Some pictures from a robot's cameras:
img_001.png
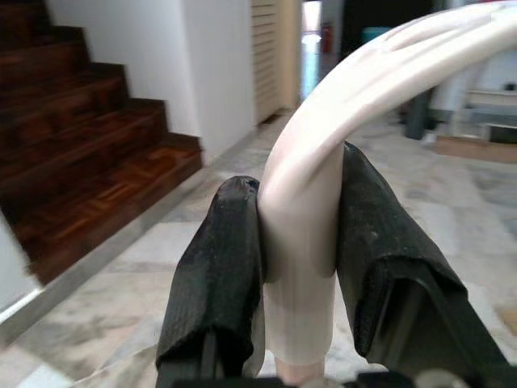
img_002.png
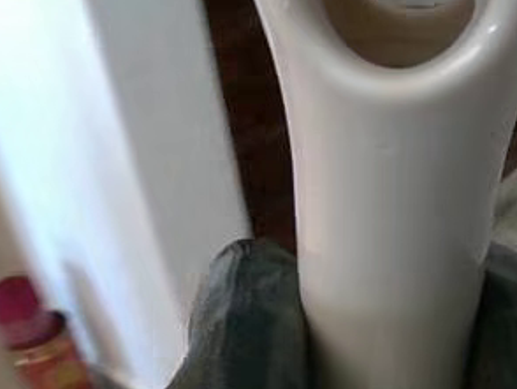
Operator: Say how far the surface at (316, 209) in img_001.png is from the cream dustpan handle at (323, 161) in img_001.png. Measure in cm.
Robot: around 1.0 centimeters
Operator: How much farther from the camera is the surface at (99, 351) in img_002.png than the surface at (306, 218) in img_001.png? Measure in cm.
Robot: 111.8 centimeters
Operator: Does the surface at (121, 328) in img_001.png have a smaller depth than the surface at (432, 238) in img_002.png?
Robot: no
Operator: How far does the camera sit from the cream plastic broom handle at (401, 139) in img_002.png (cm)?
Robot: around 6.2 centimeters
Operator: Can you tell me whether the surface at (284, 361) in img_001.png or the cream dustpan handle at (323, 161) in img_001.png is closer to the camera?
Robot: the cream dustpan handle at (323, 161) in img_001.png
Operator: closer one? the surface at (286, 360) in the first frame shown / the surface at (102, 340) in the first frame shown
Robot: the surface at (286, 360) in the first frame shown
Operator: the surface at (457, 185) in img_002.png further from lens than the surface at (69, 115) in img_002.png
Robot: no
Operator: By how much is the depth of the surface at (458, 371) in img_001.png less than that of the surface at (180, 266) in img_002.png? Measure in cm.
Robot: 85.7 centimeters
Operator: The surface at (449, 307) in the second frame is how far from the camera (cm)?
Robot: around 7.3 centimeters
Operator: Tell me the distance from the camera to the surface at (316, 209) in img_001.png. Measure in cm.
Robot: around 6.8 centimeters
